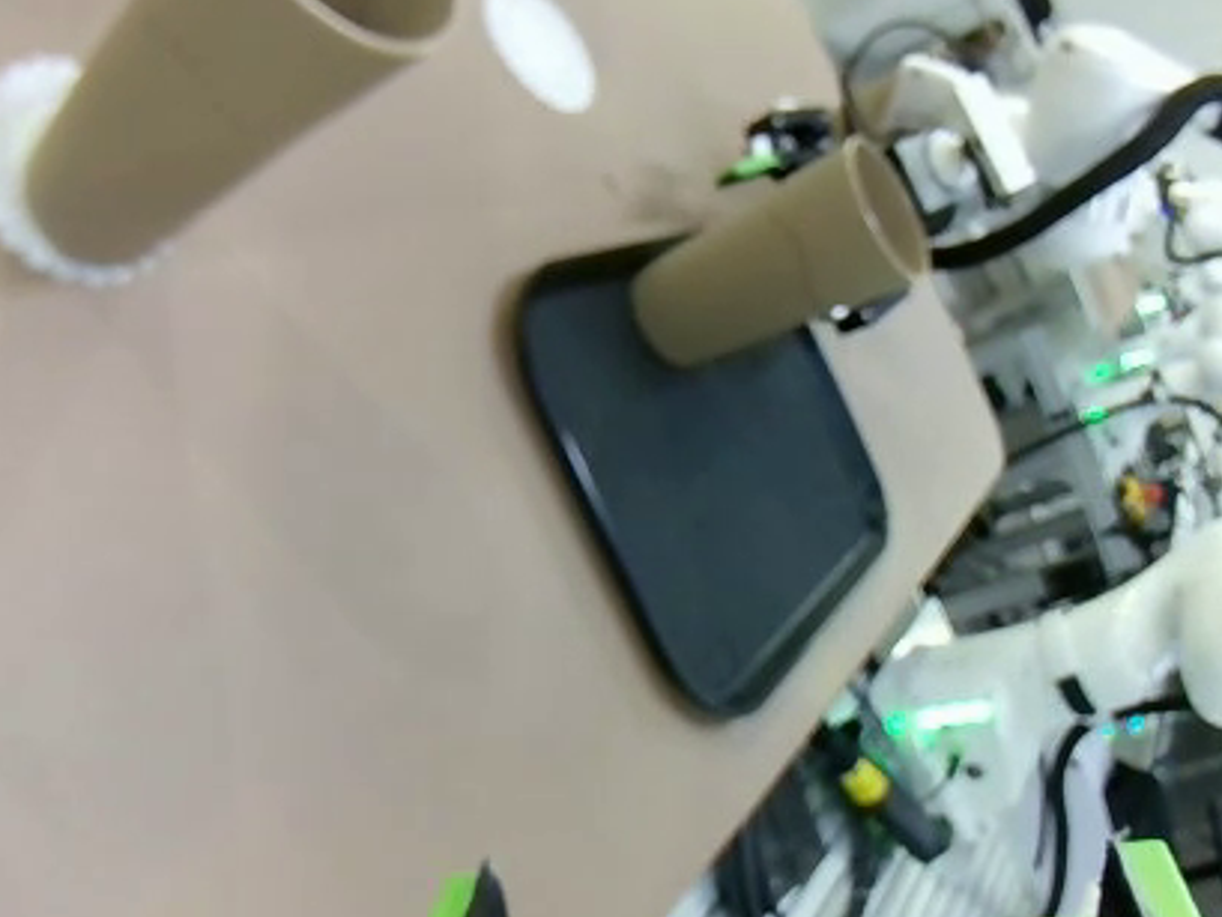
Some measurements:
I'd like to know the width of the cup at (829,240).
71 mm

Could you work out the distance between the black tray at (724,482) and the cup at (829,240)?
171 mm

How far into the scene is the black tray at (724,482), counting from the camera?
658 mm

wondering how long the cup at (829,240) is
171 mm

